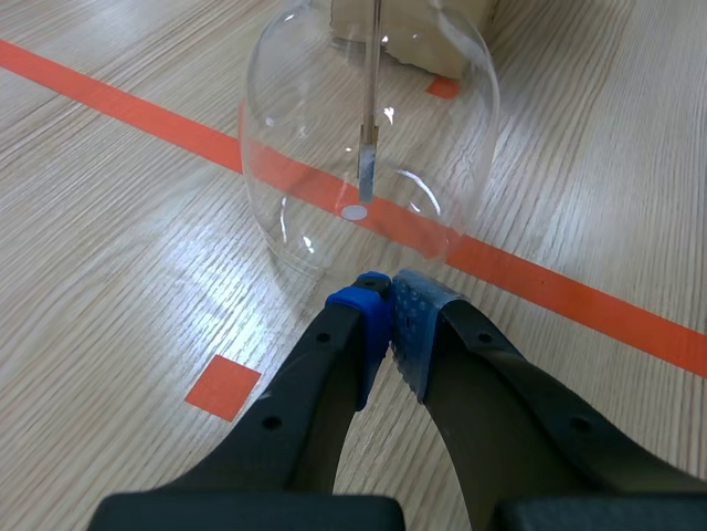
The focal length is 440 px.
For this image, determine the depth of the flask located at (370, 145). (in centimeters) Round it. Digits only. 16
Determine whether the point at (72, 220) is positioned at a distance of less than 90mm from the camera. No
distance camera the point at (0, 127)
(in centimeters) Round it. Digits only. 23
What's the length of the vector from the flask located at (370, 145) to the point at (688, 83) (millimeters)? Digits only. 245
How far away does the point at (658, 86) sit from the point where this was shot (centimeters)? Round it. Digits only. 27
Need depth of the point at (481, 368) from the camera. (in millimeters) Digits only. 96
